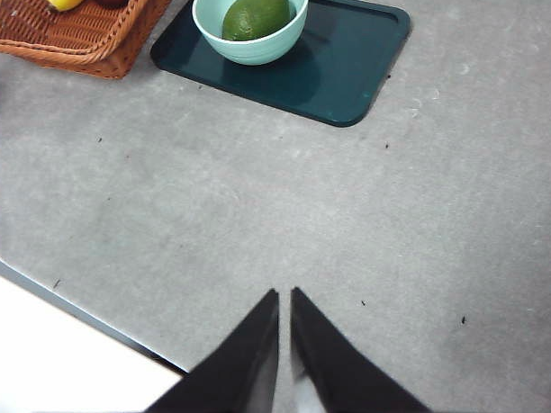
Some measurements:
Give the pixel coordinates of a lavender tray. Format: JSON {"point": null}
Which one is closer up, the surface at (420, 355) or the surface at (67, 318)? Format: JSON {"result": "surface at (420, 355)"}
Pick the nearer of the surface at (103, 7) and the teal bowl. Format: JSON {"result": "teal bowl"}
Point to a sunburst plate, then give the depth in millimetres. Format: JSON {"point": null, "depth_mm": null}
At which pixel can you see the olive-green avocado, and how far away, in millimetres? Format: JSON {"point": [256, 13], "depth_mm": 406}
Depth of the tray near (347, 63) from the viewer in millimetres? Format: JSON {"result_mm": 431}
